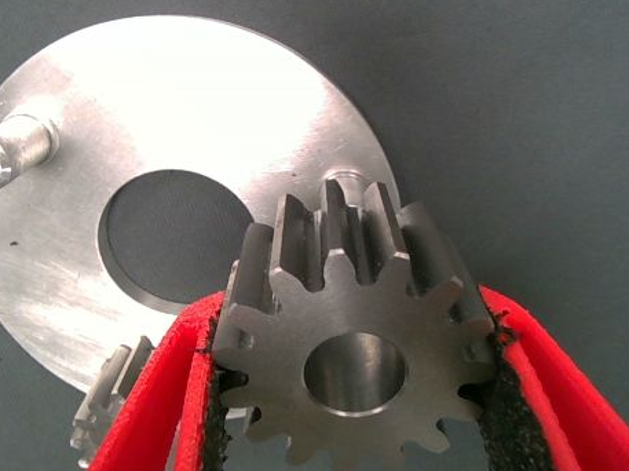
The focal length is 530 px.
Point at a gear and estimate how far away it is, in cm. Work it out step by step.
Pixel: (354, 325)
Edge pixels: (218, 330), (492, 322)
Apparent size = √((492 - 218)² + (330 - 322)²) = 274 px
Physical size ≈ 3.9 cm
Distance = focal length × physical size / apparent size = 530 × 3.9 / 274 = 7.5 cm
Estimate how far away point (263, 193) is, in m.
0.150
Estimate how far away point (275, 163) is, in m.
0.146
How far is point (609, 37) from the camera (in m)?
0.139
